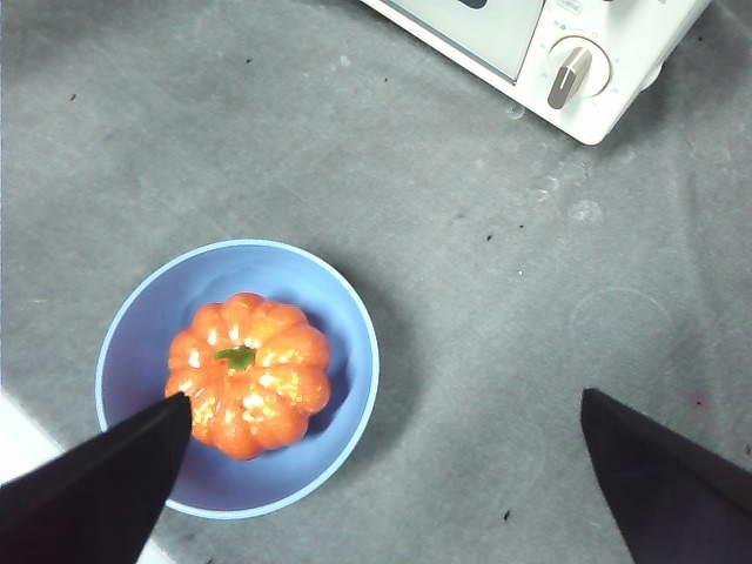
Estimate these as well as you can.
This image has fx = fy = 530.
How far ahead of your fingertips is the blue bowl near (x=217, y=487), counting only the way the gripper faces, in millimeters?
Around 102 millimeters to go.

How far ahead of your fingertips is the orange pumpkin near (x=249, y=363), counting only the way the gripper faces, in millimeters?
Around 119 millimeters to go.

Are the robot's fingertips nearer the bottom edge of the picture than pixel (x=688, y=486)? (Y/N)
N.

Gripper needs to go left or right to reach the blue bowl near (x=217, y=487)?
From what I can see, left.

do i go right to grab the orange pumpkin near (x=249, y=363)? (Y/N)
N

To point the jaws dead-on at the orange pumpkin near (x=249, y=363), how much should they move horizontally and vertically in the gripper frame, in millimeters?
Move 66 millimeters left and 57 millimeters down.

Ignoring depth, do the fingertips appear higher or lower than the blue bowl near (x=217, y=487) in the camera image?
The fingertips are higher in the camera image.

